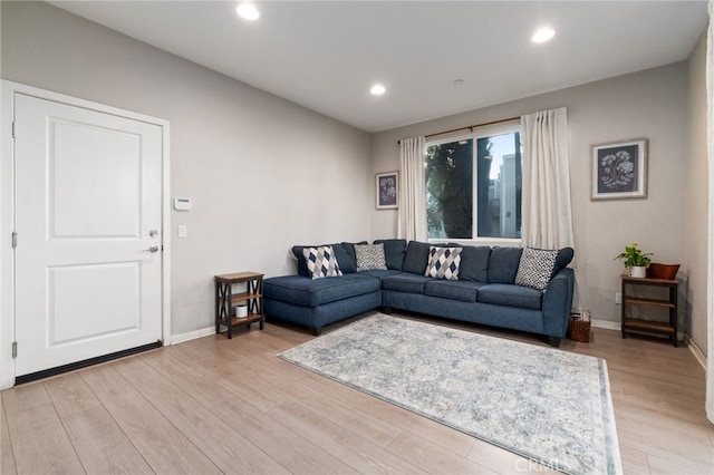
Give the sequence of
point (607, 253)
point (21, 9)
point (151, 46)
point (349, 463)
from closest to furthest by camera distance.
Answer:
1. point (349, 463)
2. point (21, 9)
3. point (151, 46)
4. point (607, 253)

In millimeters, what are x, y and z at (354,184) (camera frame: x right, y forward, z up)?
(-47, 5305, 892)

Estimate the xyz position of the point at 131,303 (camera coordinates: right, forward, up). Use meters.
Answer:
(-1.99, 2.78, -0.58)

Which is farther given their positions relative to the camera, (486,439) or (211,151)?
(211,151)

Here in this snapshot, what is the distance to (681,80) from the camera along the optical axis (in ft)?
10.3

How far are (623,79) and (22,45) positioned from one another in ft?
17.7

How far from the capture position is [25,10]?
2.25m

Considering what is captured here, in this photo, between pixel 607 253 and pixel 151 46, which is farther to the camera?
pixel 607 253

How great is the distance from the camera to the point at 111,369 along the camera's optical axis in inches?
97.1

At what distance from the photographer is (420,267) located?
4.43 metres

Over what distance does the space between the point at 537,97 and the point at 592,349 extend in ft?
9.69

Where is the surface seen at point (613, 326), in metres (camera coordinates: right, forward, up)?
(2.81, 3.46, -0.97)

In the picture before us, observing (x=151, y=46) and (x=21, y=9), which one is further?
(x=151, y=46)

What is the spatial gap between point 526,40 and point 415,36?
986 mm

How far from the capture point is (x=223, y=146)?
11.3 ft

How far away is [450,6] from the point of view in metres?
2.35

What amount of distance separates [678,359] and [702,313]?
1.40ft

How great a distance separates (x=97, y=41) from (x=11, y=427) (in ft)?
9.18

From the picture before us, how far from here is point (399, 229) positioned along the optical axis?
16.8 feet

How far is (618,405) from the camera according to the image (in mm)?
1946

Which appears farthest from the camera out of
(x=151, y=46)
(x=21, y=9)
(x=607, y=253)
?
(x=607, y=253)

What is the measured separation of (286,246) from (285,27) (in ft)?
8.02

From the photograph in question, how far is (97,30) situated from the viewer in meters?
2.59
